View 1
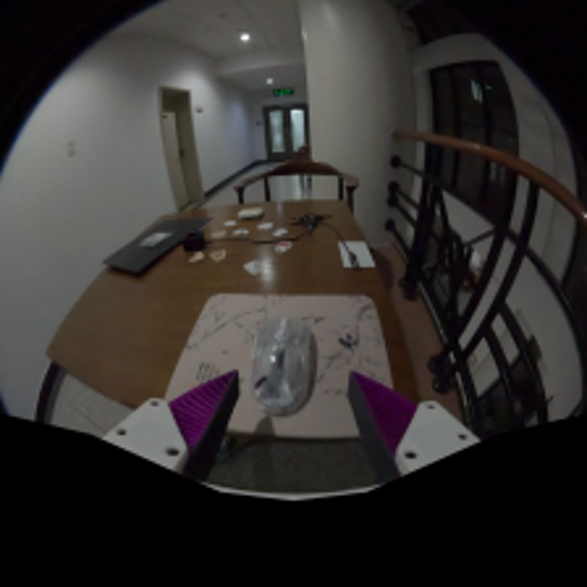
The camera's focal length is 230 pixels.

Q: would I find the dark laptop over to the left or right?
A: Left
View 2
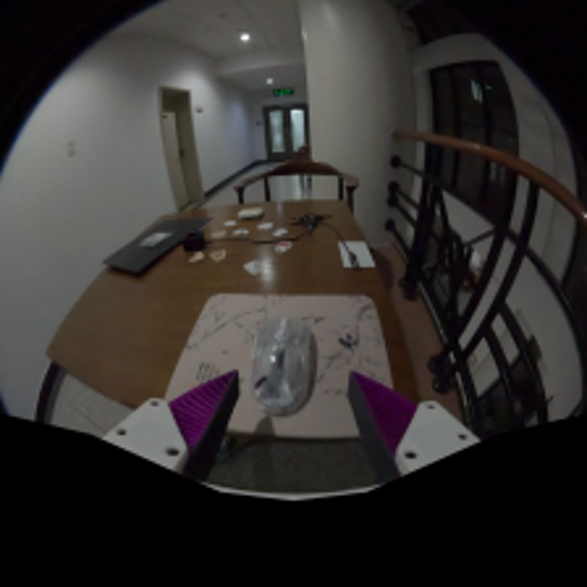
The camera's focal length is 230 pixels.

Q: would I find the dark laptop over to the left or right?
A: Left
